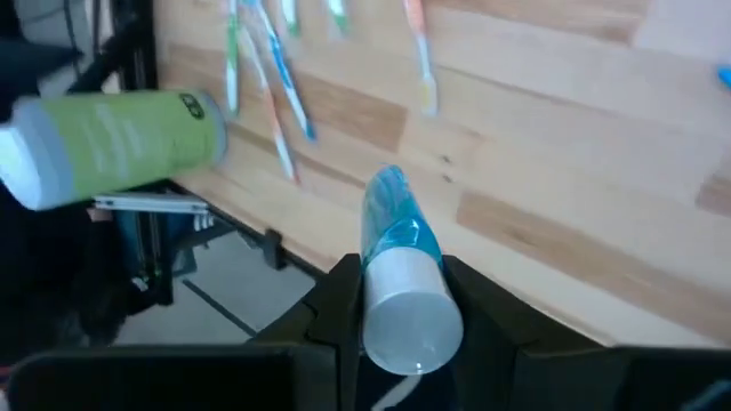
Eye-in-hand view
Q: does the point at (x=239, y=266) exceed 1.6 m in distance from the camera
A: Yes
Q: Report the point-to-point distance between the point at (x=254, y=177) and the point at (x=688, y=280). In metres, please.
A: The Euclidean distance from the point at (x=254, y=177) to the point at (x=688, y=280) measures 0.457 m.
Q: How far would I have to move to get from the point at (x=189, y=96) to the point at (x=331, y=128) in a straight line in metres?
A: The point at (x=189, y=96) and the point at (x=331, y=128) sit about 0.205 m from each other.
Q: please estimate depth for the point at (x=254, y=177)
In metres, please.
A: The distance between the camera and the point at (x=254, y=177) comes out to 0.495 m.
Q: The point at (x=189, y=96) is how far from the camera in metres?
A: In this image, the depth of the point at (x=189, y=96) is roughly 0.466 m.
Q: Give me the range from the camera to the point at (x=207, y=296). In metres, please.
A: Looking through the camera, the point at (x=207, y=296) is about 2.399 m away.
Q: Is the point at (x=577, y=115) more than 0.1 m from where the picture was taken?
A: Yes
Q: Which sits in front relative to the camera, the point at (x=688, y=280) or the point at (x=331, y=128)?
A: From the camera's viewpoint, the closer of the point at (x=688, y=280) and the point at (x=331, y=128) is the point at (x=688, y=280).
